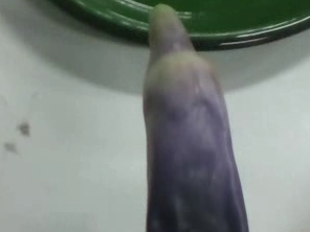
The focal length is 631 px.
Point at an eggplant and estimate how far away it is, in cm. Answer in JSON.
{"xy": [195, 231], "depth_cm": 15.4}
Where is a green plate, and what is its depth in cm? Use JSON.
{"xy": [105, 1], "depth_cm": 32.0}
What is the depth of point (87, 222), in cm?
30.4
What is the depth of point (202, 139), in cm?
16.2
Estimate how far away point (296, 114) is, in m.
0.32
